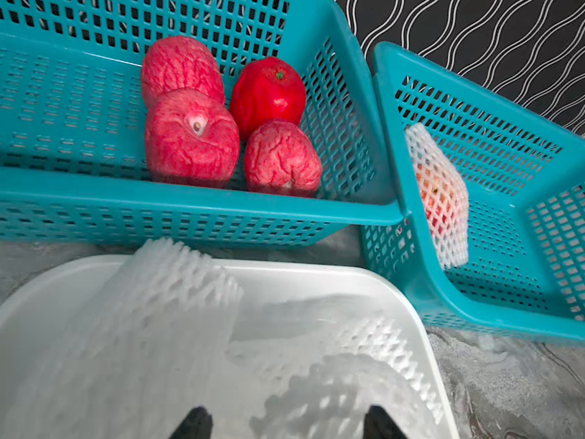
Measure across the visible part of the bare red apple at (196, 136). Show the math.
Actual size ~ 6.5 cm
Opposite edges: (145, 132), (239, 141)
Size in pixels = sqrt((239 - 145)**2 + (141 - 132)**2) = 94 px
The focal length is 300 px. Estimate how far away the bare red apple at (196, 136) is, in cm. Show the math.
Distance = focal length * actual size / size in pixels = 300 * 6.5 / 94 = 20.7 cm
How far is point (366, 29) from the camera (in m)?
0.373
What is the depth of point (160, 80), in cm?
24.8
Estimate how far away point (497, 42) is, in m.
0.417
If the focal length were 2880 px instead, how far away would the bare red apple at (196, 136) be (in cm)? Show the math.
Distance = focal length * actual size / size in pixels = 2880 * 6.5 / 94 = 199.1 cm
